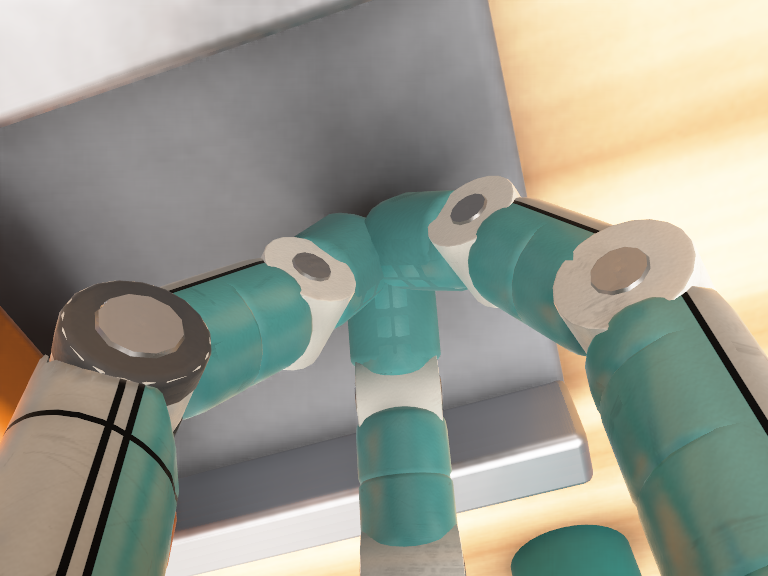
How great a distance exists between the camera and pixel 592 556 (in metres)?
0.224

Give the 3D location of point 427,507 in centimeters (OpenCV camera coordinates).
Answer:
(0.8, 3.8, 11.8)

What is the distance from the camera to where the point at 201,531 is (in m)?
0.175

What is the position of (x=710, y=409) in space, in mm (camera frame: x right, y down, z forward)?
(31, 11, 63)

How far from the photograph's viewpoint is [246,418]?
0.178 metres

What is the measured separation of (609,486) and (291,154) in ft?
0.516

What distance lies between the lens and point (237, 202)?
0.138m

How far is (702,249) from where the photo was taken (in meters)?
0.164

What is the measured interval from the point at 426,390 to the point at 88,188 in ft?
0.256

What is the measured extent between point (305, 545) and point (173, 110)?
0.386 feet

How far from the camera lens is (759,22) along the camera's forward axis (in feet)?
0.428

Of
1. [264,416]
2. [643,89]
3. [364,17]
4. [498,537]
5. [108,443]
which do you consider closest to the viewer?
[108,443]

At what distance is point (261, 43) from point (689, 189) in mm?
100

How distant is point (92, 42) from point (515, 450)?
125mm

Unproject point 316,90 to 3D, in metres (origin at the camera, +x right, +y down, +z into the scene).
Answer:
(-0.013, -0.037, 0.125)

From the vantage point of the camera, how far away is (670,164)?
149 mm

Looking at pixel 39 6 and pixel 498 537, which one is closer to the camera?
pixel 39 6

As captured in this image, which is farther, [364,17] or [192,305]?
[364,17]

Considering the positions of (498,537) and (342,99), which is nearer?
(342,99)

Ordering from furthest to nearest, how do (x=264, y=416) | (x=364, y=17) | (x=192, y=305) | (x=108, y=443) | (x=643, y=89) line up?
(x=264, y=416)
(x=643, y=89)
(x=364, y=17)
(x=192, y=305)
(x=108, y=443)

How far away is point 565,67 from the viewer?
13.4 centimetres

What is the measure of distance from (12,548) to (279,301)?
0.049 meters

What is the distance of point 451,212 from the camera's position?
112mm
